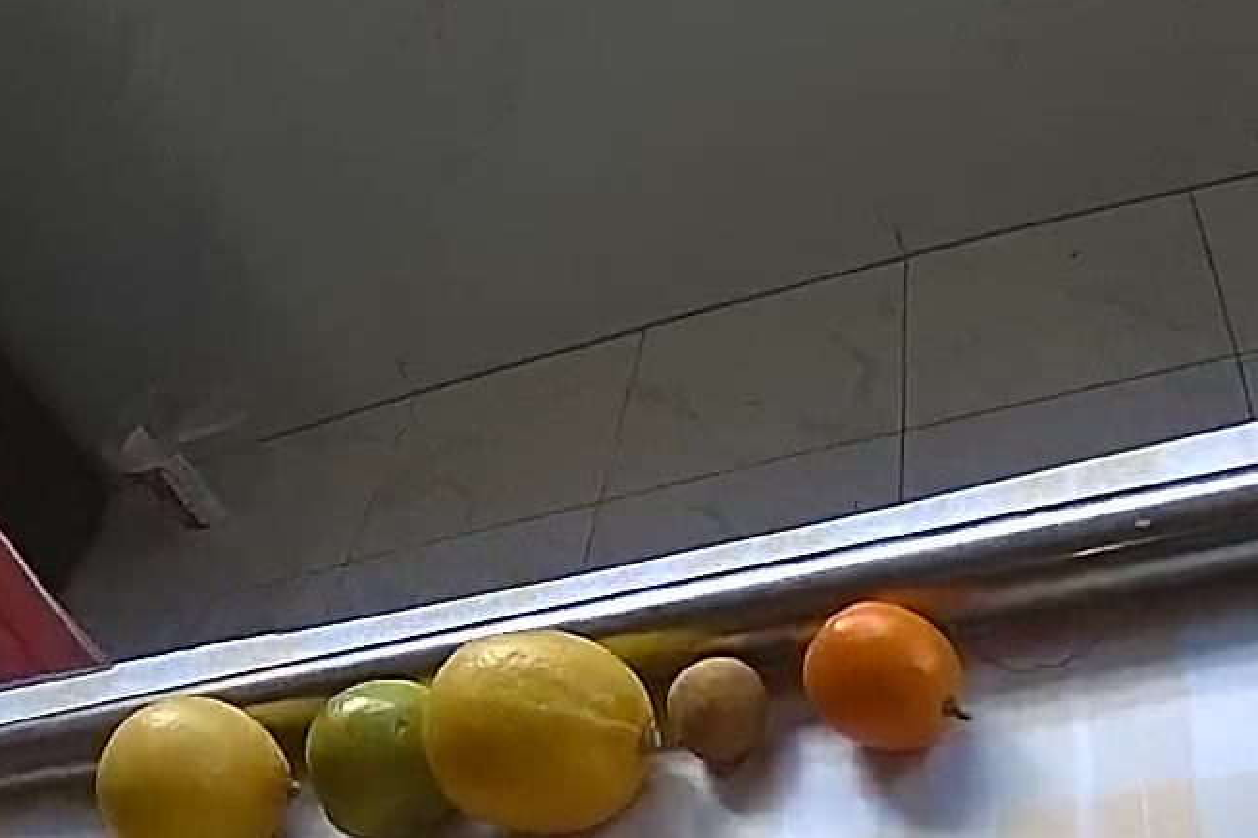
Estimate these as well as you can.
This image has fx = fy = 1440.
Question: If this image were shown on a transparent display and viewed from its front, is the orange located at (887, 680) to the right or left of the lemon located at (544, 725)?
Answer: right

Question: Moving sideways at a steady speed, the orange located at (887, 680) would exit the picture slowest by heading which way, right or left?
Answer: left

